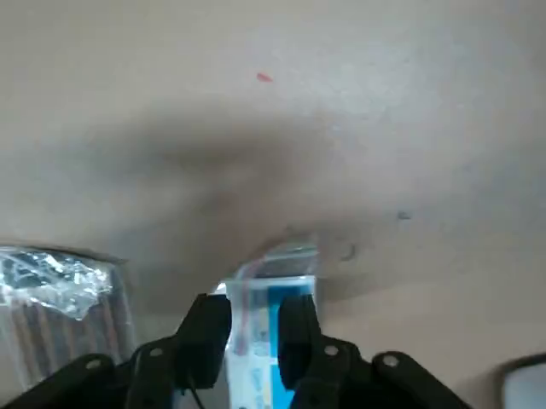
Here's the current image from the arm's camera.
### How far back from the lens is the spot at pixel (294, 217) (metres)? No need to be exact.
0.18 metres

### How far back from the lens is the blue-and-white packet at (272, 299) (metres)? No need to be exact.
0.19 metres

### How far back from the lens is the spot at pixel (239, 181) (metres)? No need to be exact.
0.17 metres

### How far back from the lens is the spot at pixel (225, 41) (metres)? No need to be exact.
0.16 metres

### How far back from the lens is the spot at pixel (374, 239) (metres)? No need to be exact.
0.18 metres

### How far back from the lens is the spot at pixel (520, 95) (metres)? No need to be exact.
0.16 metres

